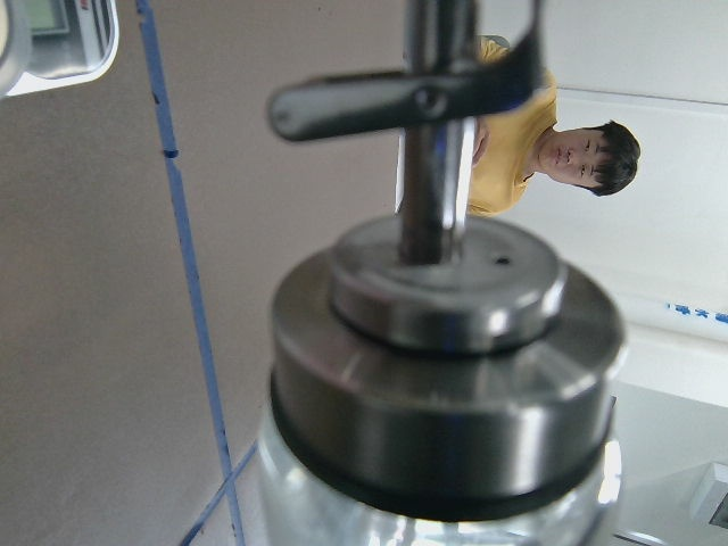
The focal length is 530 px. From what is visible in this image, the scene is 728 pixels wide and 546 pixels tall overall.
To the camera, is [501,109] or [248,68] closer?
[501,109]

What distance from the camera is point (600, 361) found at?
166 millimetres

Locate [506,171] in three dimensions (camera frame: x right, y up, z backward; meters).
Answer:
(0.433, 0.307, -1.614)

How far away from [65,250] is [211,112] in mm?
117

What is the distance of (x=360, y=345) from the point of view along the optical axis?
0.529ft

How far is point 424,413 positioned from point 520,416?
27 mm

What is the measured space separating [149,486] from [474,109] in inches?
11.64

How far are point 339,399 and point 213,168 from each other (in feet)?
0.67

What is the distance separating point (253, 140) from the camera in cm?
34.7

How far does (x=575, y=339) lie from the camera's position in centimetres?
17.0

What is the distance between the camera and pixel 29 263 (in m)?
0.21

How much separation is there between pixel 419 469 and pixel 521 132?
1550 millimetres

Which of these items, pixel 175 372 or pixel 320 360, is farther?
pixel 175 372

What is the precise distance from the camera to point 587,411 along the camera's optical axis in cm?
16.1

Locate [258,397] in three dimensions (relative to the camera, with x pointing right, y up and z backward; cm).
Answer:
(-8.8, -10.4, -43.4)

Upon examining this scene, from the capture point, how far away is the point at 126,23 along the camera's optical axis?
0.23m

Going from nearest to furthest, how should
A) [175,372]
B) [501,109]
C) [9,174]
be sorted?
[501,109] < [9,174] < [175,372]

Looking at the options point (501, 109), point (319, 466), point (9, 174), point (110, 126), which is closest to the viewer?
point (501, 109)

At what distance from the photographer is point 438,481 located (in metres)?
0.15

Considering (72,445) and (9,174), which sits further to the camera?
(72,445)

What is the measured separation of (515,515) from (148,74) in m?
0.24

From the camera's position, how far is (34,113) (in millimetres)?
201

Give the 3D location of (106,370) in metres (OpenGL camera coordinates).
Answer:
(-0.130, -0.050, -0.265)
